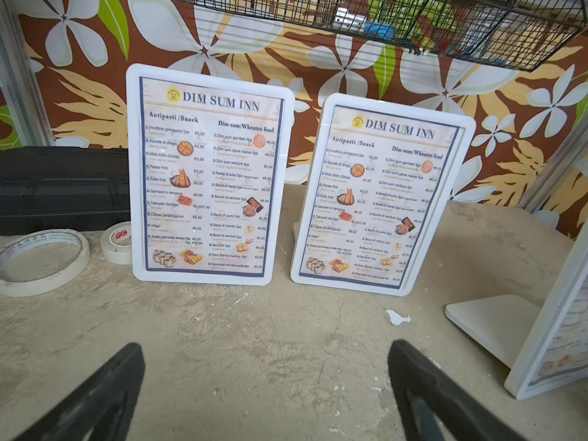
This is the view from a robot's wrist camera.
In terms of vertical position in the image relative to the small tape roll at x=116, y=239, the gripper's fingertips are further down.
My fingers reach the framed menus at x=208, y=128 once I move 0.06 m to the left, 0.04 m up and 0.21 m forward.
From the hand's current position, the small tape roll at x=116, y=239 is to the left.
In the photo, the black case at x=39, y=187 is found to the left of the gripper.
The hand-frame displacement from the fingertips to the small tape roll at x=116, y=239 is 0.21 m to the left, 0.09 m down and 0.23 m forward.
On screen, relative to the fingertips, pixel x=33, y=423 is lower.
